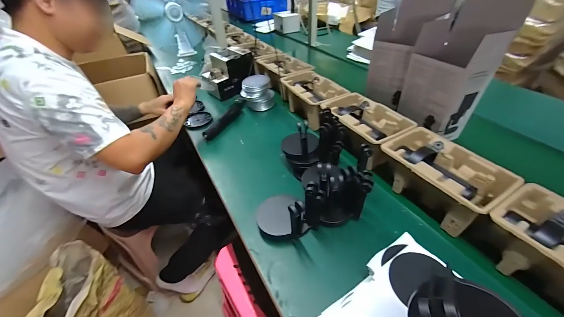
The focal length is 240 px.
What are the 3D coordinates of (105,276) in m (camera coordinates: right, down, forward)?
(-0.535, 0.359, 0.733)

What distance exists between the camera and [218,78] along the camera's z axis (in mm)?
926

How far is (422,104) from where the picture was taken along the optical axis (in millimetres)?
654

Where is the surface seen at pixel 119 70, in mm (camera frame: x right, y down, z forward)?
(-941, -510, 1397)

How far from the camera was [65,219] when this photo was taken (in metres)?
0.912

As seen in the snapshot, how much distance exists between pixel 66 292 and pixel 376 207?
0.928 metres

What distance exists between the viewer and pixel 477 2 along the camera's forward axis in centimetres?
58.6

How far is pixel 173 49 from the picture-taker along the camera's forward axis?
142.2 cm

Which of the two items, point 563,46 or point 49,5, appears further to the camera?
point 563,46

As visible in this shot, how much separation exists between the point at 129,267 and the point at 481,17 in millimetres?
1588

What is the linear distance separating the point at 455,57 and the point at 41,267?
1.499 metres

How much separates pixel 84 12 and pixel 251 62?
0.510 m

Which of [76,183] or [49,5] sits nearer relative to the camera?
[49,5]

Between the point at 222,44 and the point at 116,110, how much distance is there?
1.833 feet

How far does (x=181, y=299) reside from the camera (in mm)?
1068

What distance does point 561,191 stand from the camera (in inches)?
29.22

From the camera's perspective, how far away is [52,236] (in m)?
0.894

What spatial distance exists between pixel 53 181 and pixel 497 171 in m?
1.063

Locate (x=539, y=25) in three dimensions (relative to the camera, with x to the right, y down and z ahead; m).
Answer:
(1.367, -0.708, 1.284)

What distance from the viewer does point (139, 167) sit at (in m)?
0.599

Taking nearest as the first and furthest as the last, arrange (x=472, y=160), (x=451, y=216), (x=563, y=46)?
(x=451, y=216), (x=472, y=160), (x=563, y=46)

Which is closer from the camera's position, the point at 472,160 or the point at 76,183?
the point at 472,160

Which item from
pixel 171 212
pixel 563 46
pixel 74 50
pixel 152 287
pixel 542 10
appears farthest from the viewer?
pixel 563 46
